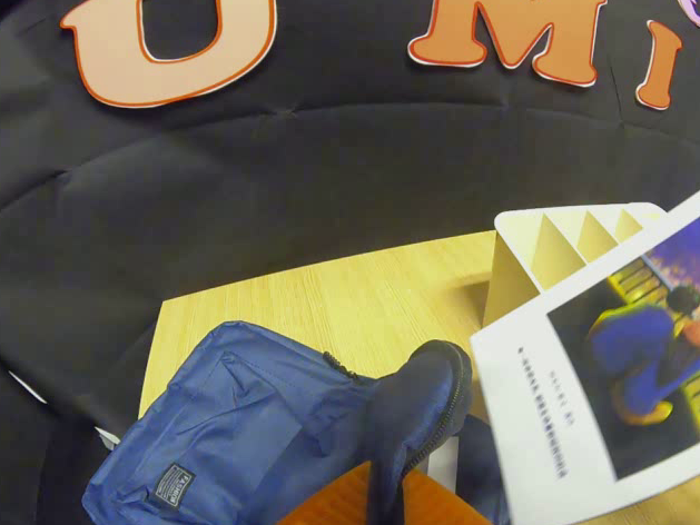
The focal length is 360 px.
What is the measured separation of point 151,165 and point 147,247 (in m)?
0.165

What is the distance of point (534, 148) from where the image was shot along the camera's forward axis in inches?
21.63

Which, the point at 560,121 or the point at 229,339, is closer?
the point at 229,339

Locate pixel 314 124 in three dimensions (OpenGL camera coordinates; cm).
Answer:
(-5.2, 22.7, -47.3)

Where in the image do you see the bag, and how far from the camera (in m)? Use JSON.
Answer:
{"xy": [219, 449], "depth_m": 0.265}

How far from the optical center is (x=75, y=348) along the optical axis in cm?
50.2

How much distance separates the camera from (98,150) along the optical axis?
402 mm

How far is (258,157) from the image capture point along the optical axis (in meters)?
0.493

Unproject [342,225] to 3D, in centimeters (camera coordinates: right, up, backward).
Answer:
(-1.4, 7.4, -61.4)

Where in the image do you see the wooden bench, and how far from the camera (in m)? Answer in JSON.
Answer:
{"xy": [353, 305], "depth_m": 0.564}

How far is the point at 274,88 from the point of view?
0.419m

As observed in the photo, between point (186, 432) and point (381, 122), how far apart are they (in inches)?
19.88

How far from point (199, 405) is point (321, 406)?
0.405 ft

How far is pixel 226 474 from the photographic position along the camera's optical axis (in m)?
0.244

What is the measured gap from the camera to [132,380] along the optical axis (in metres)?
0.609

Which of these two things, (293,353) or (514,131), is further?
(514,131)

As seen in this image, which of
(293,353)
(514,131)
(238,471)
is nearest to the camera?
(238,471)

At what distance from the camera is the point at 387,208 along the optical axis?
0.608 metres

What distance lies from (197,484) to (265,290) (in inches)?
16.50
